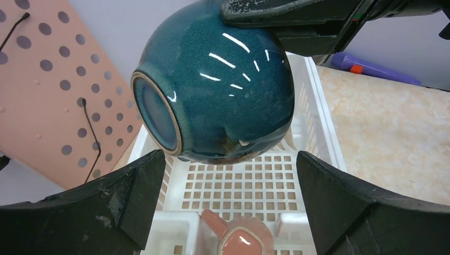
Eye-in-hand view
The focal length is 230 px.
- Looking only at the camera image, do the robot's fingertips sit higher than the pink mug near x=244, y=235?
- Yes.
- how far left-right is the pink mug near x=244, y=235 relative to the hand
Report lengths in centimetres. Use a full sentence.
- The off-center distance of the pink mug near x=244, y=235 from the gripper centerline is 1.8 centimetres right.
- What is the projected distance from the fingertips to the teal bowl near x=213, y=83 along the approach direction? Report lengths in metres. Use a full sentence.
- The approach depth from the fingertips to the teal bowl near x=213, y=83 is about 0.017 metres.
